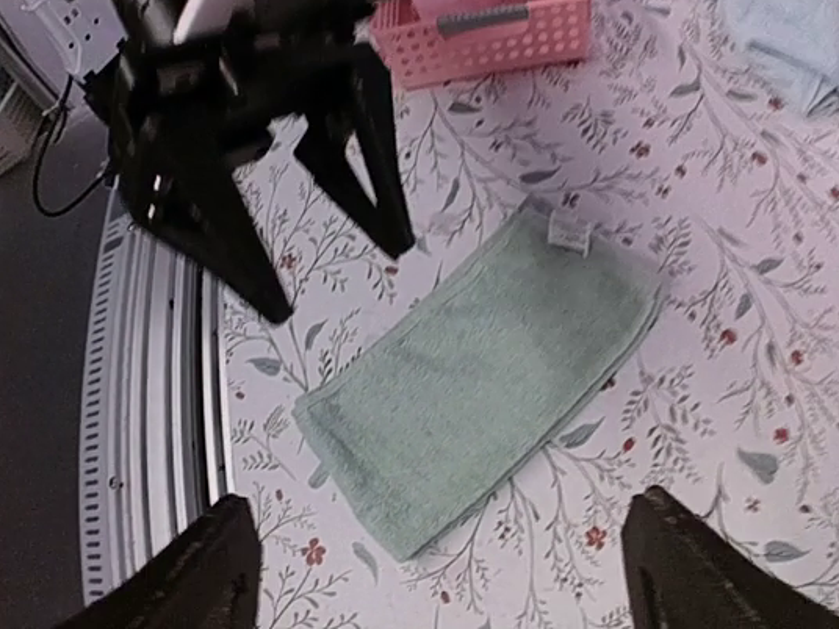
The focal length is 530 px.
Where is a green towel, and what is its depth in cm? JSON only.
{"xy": [506, 351], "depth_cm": 35.3}
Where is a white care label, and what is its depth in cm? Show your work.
Location: (568, 233)
Endpoints: (550, 225), (588, 238)
Size in the image = √((588 − 550)² + (238 − 225)²) = 40 px
Physical size ≈ 3.0 cm
Depth = focal length × physical size ÷ size in the image = 530 × 3.0 ÷ 40 = 39.8 cm
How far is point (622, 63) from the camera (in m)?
0.474
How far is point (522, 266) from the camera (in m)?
0.379
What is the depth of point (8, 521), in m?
0.368
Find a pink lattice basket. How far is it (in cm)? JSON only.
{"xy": [545, 30], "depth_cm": 45.3}
